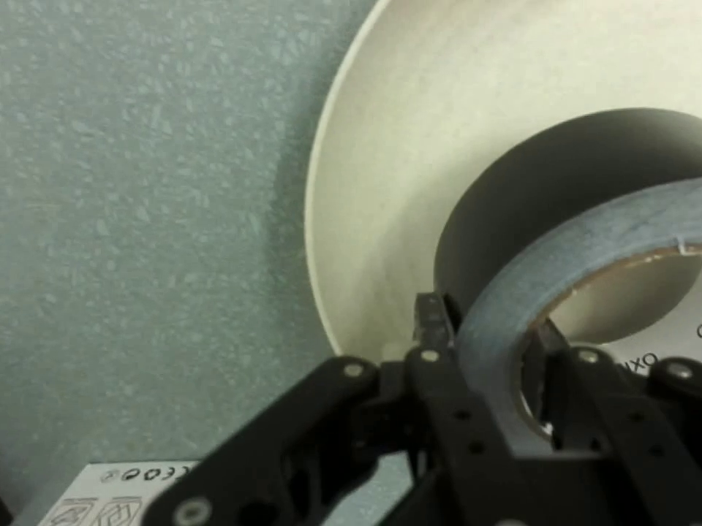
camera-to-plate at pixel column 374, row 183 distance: 211mm
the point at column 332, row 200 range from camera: 200mm
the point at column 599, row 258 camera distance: 127mm
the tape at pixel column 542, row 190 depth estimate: 139mm
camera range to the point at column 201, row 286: 255mm
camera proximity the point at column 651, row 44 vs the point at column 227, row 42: the point at column 651, row 44
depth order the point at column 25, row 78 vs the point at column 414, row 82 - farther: the point at column 25, row 78
